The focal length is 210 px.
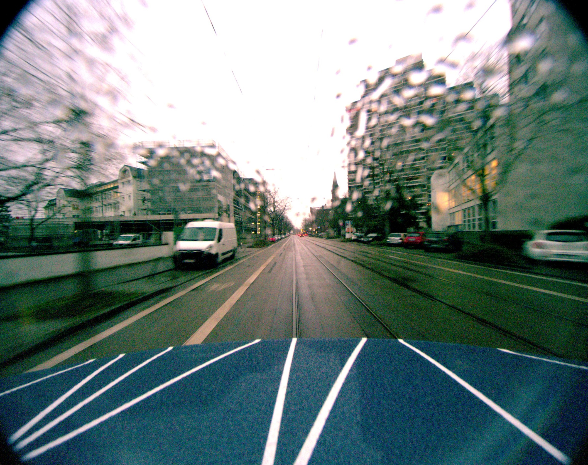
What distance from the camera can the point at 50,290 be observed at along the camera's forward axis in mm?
7321

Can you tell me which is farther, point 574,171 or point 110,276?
point 574,171

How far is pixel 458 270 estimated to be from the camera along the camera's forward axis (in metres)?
8.49

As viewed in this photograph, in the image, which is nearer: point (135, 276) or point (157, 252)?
point (135, 276)

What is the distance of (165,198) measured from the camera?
144ft

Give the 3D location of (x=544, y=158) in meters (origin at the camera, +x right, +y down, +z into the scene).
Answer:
(20.36, -6.25, 16.88)

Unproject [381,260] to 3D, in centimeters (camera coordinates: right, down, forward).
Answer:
(482, 145, 1149)

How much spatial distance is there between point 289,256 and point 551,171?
22.2m

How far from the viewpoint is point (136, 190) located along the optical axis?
172 ft

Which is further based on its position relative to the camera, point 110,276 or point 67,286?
point 110,276

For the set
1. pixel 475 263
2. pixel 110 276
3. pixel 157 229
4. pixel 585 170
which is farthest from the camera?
pixel 157 229

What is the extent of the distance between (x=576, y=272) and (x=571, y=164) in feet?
51.8

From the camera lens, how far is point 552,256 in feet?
26.5

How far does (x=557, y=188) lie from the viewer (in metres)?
16.6

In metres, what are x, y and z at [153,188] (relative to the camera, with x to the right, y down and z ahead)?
(-31.21, -10.14, 45.30)

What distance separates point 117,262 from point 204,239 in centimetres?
450

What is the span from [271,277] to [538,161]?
2409cm

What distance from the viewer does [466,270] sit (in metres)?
8.50

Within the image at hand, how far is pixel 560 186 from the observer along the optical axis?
16504 mm

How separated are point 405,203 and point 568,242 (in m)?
21.0

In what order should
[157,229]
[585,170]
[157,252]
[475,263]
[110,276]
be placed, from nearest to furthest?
[110,276], [475,263], [157,252], [585,170], [157,229]

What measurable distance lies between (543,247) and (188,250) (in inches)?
592

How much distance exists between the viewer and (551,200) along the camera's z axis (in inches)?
660
